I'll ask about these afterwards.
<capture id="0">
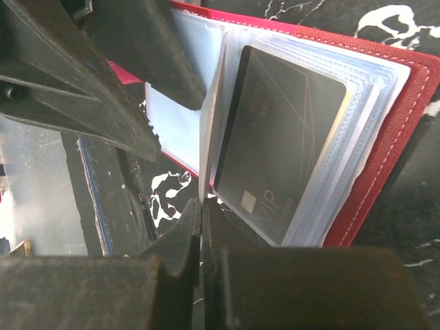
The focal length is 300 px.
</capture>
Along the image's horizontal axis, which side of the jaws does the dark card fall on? right
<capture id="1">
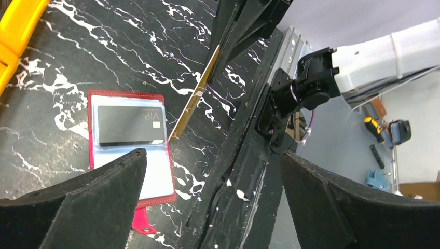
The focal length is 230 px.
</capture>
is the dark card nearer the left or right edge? left
